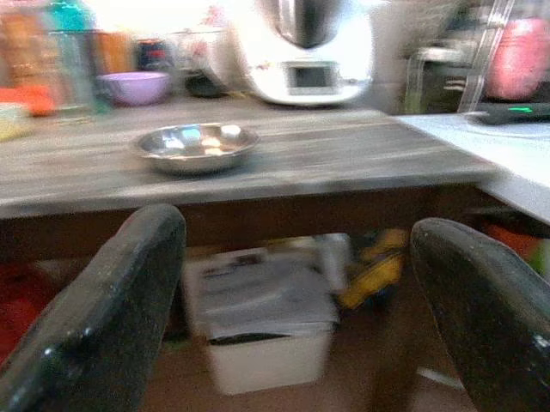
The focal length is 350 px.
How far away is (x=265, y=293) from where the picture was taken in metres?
0.882

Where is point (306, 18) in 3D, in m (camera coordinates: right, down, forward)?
(0.064, -0.394, 0.718)

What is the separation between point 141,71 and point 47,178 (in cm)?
58.7

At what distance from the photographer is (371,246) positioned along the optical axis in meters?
0.922

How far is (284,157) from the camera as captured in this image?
0.458 m

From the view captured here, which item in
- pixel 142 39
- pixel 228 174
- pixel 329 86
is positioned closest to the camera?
pixel 228 174

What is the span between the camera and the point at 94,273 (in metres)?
0.065

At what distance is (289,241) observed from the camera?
1.068 meters

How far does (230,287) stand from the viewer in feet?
2.964

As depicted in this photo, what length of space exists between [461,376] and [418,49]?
972 millimetres

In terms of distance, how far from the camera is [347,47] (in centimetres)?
77.2

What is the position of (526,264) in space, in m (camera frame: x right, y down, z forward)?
(0.051, 0.012, 0.069)

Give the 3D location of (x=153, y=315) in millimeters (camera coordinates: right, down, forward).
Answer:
(-27, 24, 78)

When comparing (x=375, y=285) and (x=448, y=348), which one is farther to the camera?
(x=375, y=285)

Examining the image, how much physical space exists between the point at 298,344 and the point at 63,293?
873 millimetres

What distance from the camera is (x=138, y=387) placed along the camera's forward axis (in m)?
0.073

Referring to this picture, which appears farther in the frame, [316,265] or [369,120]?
[316,265]

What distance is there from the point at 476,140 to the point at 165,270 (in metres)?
0.605

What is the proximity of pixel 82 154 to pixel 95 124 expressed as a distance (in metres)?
0.183

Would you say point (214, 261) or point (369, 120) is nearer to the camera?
point (369, 120)

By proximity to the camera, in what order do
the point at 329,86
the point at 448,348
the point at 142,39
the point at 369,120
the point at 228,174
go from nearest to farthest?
1. the point at 448,348
2. the point at 228,174
3. the point at 369,120
4. the point at 329,86
5. the point at 142,39

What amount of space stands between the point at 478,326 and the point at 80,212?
1.259 ft

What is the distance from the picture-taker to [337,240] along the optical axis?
1052 millimetres
